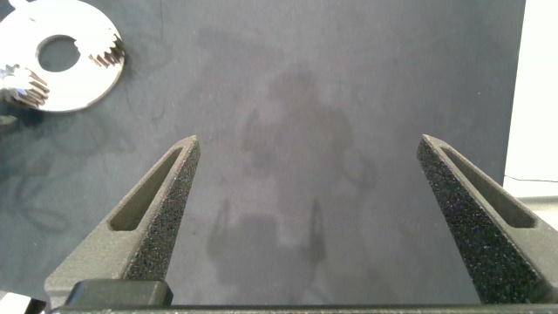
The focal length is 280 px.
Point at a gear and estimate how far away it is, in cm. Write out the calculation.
Location: (23, 86)
Edge pixels: (18, 105), (27, 69)
Size in pixels = √((27 - 18)² + (105 - 69)²) = 37 px
Physical size ≈ 4.2 cm
Distance from the camera = focal length × physical size / size in pixels = 280 × 4.2 / 37 = 31.8 cm
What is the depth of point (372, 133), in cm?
36.2
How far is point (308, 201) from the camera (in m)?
0.337
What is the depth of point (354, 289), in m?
0.326
